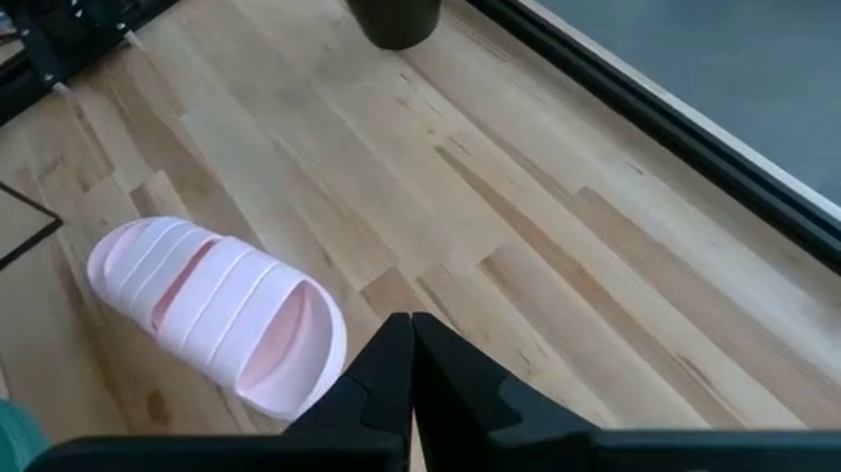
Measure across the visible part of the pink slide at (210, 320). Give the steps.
Real size ≈ 9.1 cm
Opposite edges: (185, 360), (255, 250)
Size in pixels = sqrt((255 - 185)^2 + (360 - 250)^2) = 130 px
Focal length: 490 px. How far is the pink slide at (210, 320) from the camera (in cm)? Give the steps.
Depth = focal length * real size / size in pixels = 490 * 9.1 / 130 = 34.3 cm
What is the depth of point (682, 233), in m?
0.382
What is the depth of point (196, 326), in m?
0.338
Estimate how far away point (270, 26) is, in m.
0.585
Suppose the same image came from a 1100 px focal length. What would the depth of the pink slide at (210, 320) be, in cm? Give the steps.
Depth = focal length * real size / size in pixels = 1100 * 9.1 / 130 = 77.0 cm
